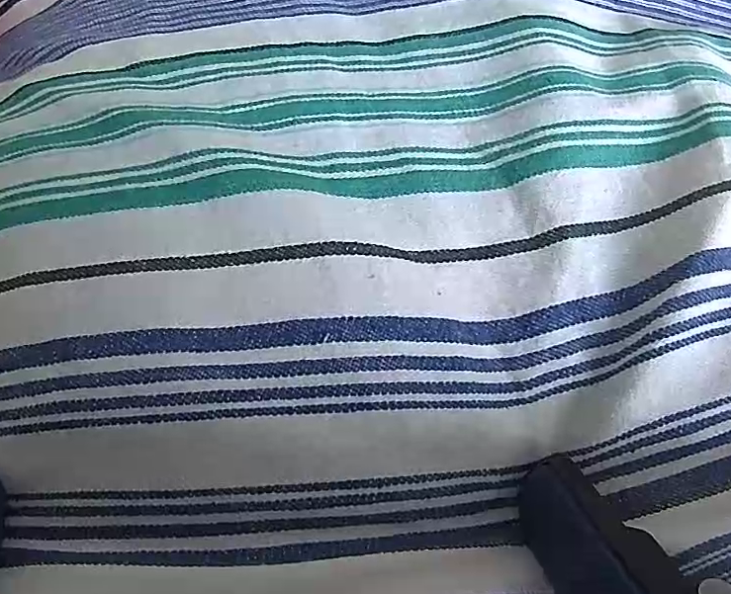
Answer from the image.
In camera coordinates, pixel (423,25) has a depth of 14.5 cm.
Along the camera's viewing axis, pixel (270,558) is 8.9 cm out.
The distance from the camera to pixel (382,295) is 10.1 cm.
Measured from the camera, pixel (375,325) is 9.9 cm away.
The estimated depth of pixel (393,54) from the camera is 13.7 cm.
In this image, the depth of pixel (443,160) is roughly 11.8 cm.
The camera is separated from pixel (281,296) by 10.0 cm.
